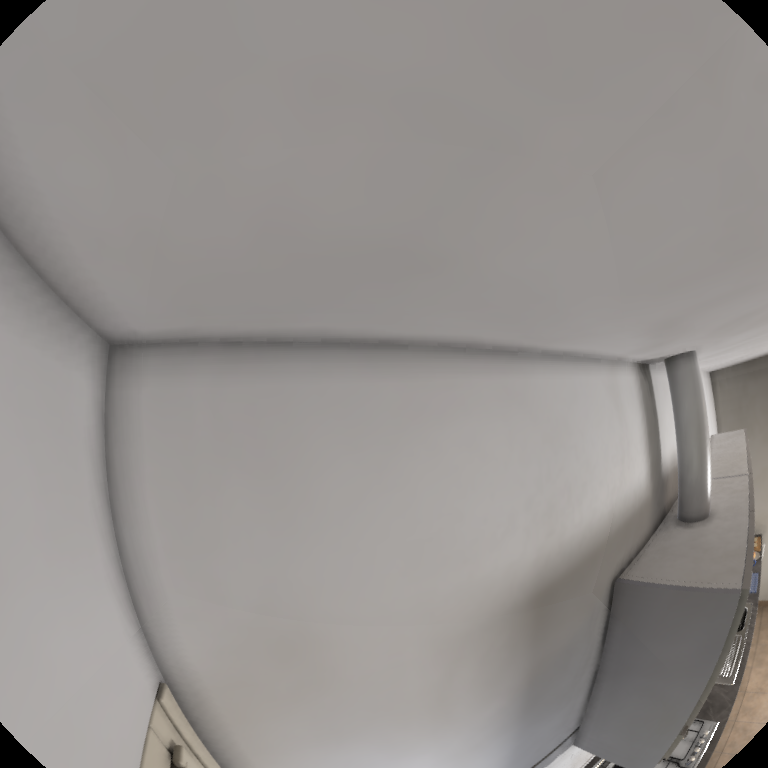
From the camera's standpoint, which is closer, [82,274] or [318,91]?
[318,91]

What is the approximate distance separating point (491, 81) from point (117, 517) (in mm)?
381

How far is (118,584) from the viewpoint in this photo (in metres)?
0.160

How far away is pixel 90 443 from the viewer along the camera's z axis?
17.2 cm

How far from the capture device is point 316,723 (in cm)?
20.0

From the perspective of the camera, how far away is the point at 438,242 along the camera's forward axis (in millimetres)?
162

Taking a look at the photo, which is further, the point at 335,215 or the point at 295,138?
the point at 335,215

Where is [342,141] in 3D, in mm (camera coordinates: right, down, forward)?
(-15, -89, 88)

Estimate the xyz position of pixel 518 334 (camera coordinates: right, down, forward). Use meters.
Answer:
(0.165, -0.061, 0.352)

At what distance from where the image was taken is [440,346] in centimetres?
37.5

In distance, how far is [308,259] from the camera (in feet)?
0.541

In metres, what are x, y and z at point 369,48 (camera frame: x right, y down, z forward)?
(-0.004, -0.097, 0.051)

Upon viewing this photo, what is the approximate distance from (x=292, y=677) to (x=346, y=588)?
0.437 feet

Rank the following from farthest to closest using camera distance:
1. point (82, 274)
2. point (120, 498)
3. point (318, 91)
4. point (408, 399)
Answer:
point (408, 399) > point (120, 498) > point (82, 274) > point (318, 91)

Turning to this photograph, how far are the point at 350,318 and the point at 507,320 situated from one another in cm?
16.3

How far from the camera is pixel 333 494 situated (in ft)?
0.933

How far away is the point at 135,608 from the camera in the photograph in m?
0.171

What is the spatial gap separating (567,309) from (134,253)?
36.2cm

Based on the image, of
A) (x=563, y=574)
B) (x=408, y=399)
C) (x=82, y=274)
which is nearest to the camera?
(x=82, y=274)

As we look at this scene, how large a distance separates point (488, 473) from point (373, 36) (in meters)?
0.408

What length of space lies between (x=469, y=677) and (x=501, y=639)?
76 millimetres

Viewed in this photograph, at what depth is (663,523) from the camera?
616 millimetres
